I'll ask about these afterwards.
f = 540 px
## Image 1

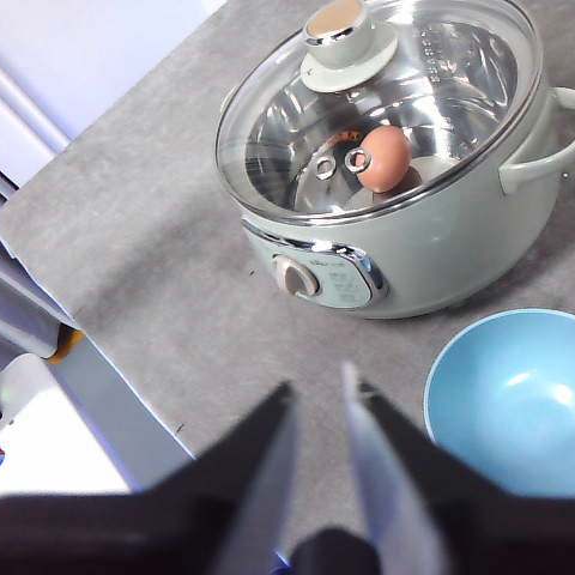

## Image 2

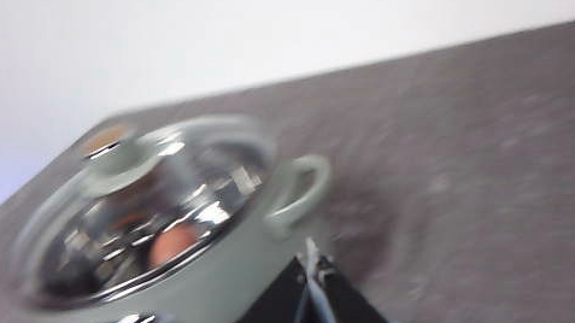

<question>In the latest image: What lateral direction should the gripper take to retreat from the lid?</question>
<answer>right</answer>
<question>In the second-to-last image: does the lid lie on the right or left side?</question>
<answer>right</answer>
